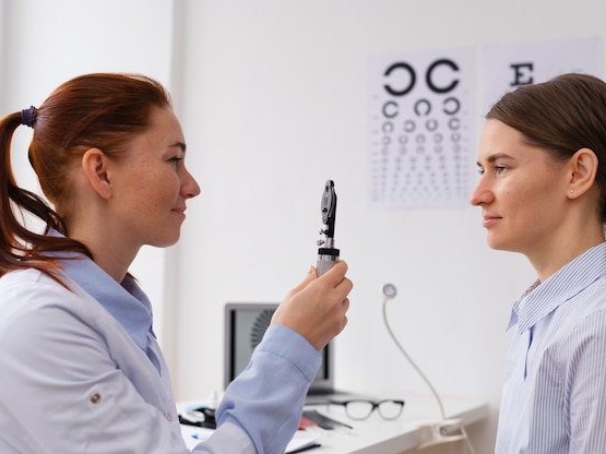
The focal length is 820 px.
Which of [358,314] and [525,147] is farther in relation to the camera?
[358,314]

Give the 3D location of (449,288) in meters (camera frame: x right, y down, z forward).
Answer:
(0.46, 0.19, 2.58)

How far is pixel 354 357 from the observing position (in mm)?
2684

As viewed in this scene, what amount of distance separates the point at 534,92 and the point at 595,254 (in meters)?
0.29

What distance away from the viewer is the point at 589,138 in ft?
4.25

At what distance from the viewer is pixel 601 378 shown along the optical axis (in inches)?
43.9

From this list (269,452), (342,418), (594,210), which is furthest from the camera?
(342,418)

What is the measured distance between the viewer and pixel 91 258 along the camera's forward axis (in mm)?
1155

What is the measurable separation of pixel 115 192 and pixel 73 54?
1948 millimetres

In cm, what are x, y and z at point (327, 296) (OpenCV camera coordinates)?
(3, 10, 117)

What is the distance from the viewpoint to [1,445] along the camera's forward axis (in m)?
0.99

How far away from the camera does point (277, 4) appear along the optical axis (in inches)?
112

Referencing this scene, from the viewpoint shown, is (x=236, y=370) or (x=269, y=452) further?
(x=236, y=370)

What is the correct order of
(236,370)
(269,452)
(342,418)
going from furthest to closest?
(236,370) → (342,418) → (269,452)

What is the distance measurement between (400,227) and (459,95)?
46 cm

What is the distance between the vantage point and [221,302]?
2878 mm

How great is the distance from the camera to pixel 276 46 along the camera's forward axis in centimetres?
284

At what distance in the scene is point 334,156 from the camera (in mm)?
2729

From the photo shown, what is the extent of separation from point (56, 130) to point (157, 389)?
0.39 meters

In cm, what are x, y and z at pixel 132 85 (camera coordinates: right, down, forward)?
(-25, -21, 120)

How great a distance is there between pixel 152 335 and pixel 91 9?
2004 millimetres

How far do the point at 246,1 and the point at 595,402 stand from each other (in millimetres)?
2136
